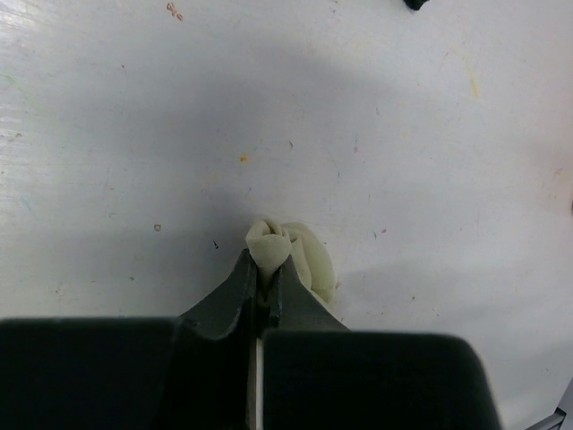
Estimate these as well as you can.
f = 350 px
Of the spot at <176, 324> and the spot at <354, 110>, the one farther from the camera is the spot at <354, 110>.
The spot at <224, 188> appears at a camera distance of 144 mm.
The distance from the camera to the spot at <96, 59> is 108 mm.
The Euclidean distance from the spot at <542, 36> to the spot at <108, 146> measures 247 mm.
